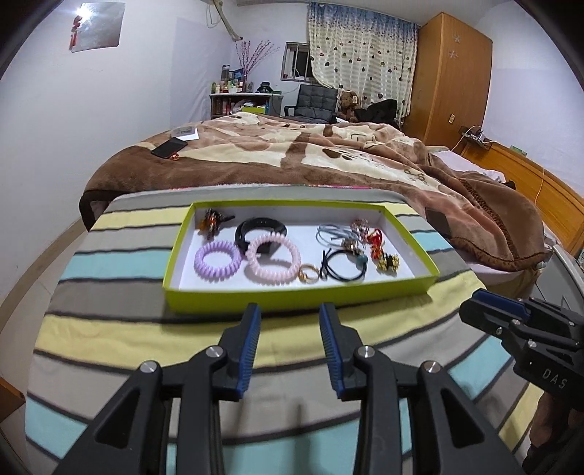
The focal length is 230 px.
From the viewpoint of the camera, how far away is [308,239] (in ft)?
0.921

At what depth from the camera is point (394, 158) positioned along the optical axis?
3.127ft

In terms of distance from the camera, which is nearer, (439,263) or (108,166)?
(439,263)

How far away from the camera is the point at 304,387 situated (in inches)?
5.66

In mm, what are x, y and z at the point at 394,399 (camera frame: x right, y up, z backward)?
(32, -45, -51)

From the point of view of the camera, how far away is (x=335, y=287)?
7.21 inches

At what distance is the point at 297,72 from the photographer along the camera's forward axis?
2.053 m

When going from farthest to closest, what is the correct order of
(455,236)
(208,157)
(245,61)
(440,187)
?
(245,61), (440,187), (208,157), (455,236)

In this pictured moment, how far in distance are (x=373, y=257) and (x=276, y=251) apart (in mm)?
120

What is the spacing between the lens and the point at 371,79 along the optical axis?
1.870 meters

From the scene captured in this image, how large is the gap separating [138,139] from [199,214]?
5.441 ft

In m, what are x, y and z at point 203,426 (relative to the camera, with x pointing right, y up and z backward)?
(-0.022, -0.046, -0.043)

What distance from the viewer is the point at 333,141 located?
102.4 cm

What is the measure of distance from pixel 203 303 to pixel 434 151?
80.30 inches

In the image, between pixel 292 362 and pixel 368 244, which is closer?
pixel 292 362

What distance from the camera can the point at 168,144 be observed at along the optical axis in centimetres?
70.2

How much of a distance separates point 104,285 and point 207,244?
0.435 ft
